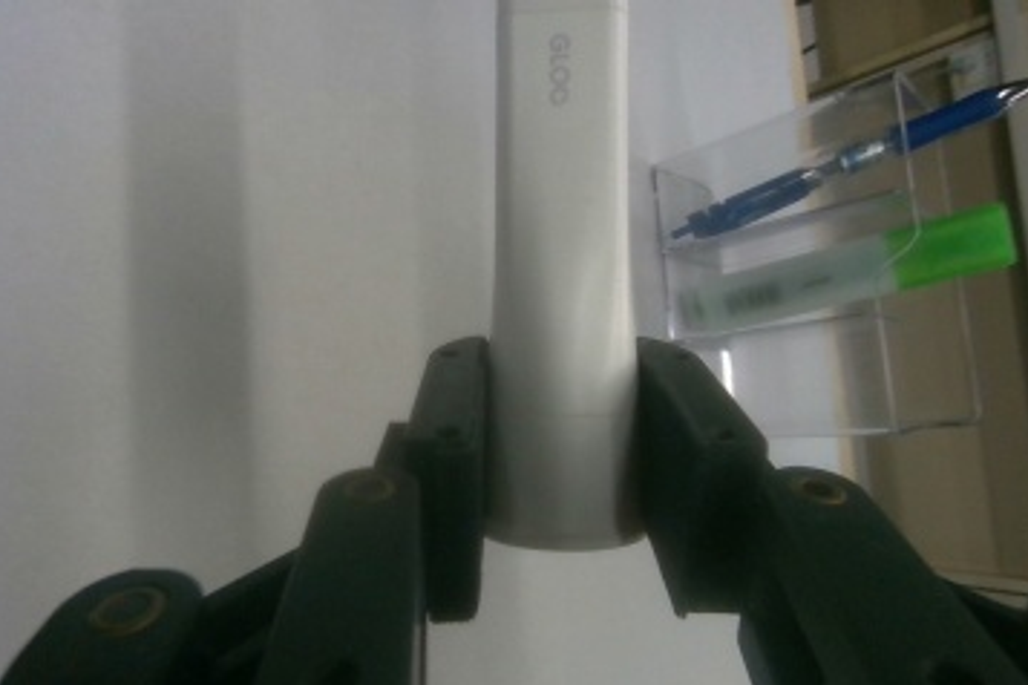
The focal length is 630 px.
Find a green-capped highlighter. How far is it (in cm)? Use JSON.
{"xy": [960, 246], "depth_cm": 23.5}
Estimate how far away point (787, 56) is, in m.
0.435
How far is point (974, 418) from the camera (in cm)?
23.8
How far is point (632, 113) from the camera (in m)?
0.283
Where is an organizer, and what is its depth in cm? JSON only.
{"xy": [842, 364], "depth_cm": 22.5}
